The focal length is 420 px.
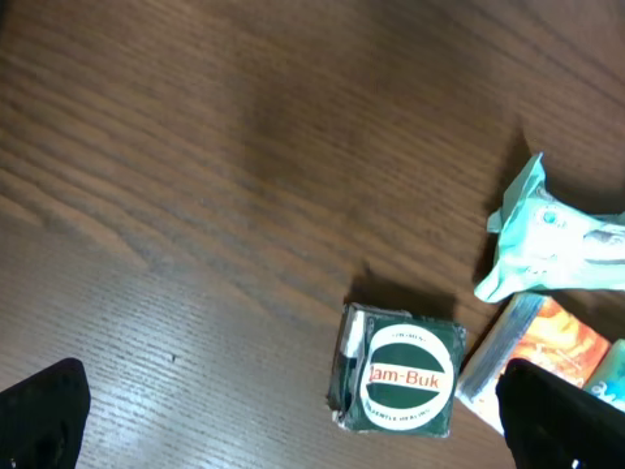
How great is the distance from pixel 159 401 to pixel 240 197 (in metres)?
0.123

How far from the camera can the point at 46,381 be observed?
79mm

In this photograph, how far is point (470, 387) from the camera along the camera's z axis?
23.6 cm

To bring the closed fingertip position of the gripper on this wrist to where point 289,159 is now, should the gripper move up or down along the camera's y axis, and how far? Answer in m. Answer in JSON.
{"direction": "up", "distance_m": 0.076}

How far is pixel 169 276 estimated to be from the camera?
23.0cm

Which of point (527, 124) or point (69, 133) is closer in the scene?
point (69, 133)

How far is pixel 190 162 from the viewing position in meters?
0.229

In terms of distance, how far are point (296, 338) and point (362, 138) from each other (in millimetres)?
119

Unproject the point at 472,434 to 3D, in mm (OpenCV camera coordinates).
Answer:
(95, 120, 257)

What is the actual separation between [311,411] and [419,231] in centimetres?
12.1

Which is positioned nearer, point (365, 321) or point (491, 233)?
point (365, 321)

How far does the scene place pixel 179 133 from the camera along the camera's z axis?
0.746 feet

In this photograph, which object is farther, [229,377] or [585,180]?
[585,180]

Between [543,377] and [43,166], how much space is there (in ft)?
0.790

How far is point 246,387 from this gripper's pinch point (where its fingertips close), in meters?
0.156

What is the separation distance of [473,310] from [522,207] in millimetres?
68

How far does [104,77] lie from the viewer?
0.221 metres

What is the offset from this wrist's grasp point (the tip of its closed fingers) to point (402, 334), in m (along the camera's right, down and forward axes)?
(0.053, 0.018, 0.126)

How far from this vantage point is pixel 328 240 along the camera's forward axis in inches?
9.49

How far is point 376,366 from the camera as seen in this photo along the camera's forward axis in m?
0.217

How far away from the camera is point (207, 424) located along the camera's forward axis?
0.236 m

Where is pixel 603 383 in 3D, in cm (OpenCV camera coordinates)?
(15.3, 7.8, 22.9)

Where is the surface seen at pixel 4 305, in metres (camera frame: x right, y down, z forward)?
(-0.167, 0.038, 0.218)

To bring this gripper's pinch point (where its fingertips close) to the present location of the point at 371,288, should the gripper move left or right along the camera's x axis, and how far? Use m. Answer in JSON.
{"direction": "right", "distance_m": 0.040}

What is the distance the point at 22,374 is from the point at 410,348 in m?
0.210
